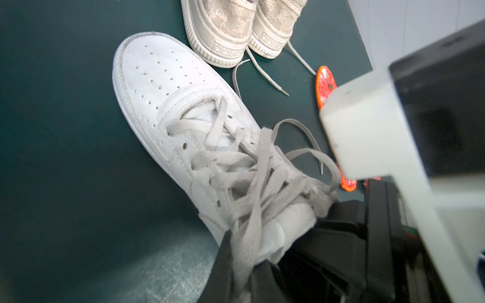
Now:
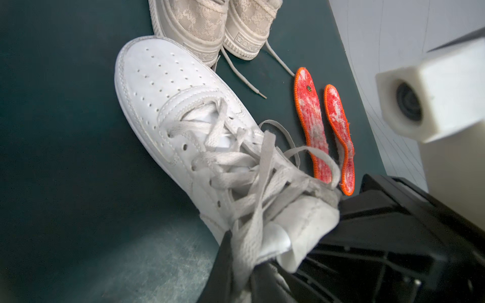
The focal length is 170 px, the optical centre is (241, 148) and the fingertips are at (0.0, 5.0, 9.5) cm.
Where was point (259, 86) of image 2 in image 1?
[282, 84]
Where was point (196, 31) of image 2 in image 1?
[227, 28]
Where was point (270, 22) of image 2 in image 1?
[294, 20]
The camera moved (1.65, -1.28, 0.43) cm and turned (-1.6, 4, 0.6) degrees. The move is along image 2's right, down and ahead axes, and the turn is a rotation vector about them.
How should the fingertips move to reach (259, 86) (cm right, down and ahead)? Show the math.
Match in image 1: (282, 84)
Lens distortion: small
Corrected for the turn = (282, 84) rotated by (1.6, -4, -0.6) degrees = (269, 79)
Disparity in x = 269 − 259 = 10 px
Pixels from centre = 269 − 241 = 28 px
Depth = (focal length × move right − pixels from centre × move ahead) ÷ disparity = (170 × 1.65 − 28 × 0.43) ÷ 10 = (280.5 − 12.04) ÷ 10 = 268.46 ÷ 10 = 26.8 cm
Right of the camera ≈ 2.9 cm
Down from the camera ≈ -9.1 cm
From the fingertips = (right, down, depth) − fingertips = (2.9, -9.1, 26.8) − (0.0, 5.0, 9.5) = (2.9, -14.1, 17.3) cm
Would closing now pinch that exact spot? no
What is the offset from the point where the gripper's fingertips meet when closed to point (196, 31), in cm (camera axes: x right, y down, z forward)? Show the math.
Match in image 1: (227, 28)
Lens distortion: small
Corrected for the turn = (227, 28) rotated by (1.6, -4, -0.6) degrees = (213, 20)
Disparity in x = 213 − 196 = 17 px
Pixels from centre = 213 − 241 = -28 px
Depth = (focal length × move right − pixels from centre × move ahead) ÷ disparity = (170 × 1.65 − (-28) × 0.43) ÷ 17 = (280.5 − (-12.04)) ÷ 17 = 292.54 ÷ 17 = 17.2 cm
Right of the camera ≈ -4.5 cm
Down from the camera ≈ -11.1 cm
From the fingertips = (right, down, depth) − fingertips = (-4.5, -11.1, 17.2) − (0.0, 5.0, 9.5) = (-4.5, -16.1, 7.7) cm
Would closing now pinch that exact spot? no
